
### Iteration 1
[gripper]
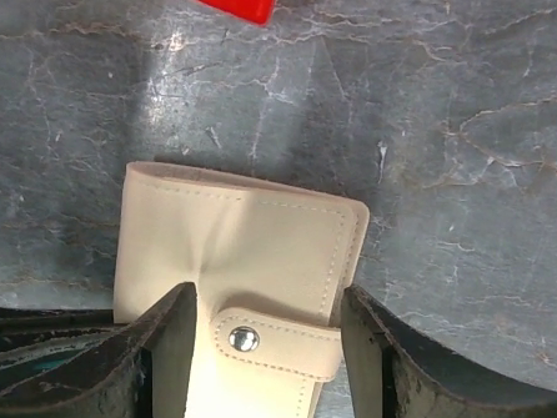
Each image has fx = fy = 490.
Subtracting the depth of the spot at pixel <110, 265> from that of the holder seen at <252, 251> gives -1.0in.
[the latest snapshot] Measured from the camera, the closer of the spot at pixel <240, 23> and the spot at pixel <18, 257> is the spot at pixel <240, 23>.
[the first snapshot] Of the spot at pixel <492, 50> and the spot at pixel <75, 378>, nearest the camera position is the spot at pixel <75, 378>.

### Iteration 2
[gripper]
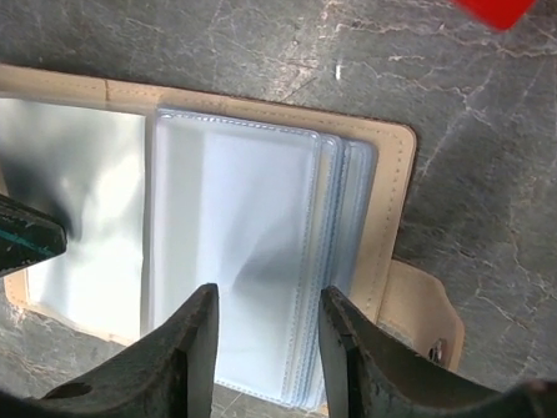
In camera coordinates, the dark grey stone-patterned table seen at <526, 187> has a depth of 5.3in.
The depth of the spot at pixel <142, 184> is 6.7in.
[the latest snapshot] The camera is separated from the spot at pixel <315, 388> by 6.6in.
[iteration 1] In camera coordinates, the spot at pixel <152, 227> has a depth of 6.1in.
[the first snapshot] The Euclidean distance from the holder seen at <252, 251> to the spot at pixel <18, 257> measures 3.7in.
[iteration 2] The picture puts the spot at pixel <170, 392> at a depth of 3.0in.
